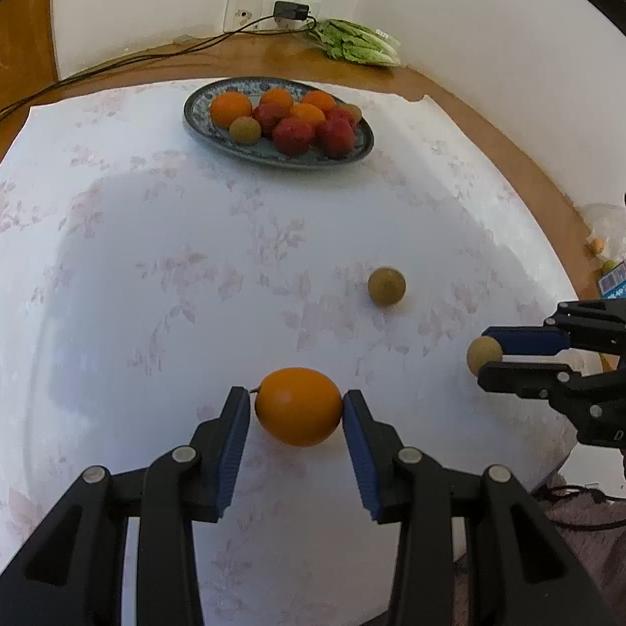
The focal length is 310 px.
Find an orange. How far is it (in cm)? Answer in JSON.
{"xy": [299, 403], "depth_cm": 10.9}
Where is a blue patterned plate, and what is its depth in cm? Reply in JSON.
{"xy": [199, 123], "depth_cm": 21.1}
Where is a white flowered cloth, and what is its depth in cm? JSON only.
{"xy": [135, 272], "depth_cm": 15.7}
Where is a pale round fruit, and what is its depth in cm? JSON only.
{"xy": [485, 349], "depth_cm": 14.5}
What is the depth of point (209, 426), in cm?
9.2
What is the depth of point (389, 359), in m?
0.171
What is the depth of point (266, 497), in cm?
12.4
